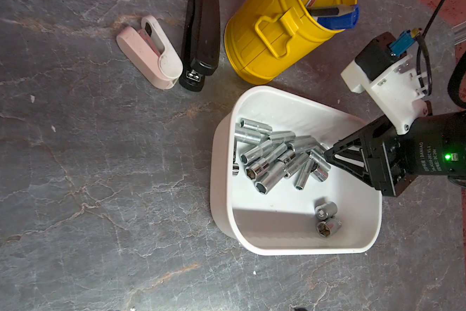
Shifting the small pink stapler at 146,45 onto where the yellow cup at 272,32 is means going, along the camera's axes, 13 cm to the right, 2 cm up and 1 cm forward.
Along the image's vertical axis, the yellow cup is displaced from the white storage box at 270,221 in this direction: up.
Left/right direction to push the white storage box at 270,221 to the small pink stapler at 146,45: left.
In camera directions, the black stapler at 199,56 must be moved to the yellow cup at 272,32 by 8 cm to the right, 2 cm up and 0 cm forward.
